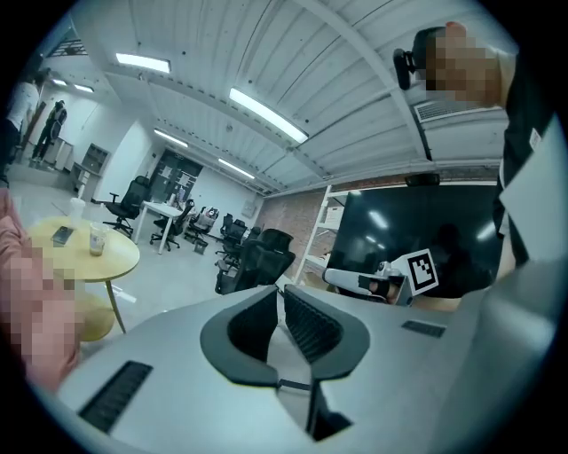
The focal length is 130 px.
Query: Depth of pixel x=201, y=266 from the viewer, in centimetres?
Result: roughly 228.9 cm
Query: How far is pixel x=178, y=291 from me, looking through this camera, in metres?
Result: roughly 1.278 m
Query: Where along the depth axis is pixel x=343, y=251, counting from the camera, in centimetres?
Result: roughly 93.9 cm
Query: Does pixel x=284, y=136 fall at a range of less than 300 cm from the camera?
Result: yep
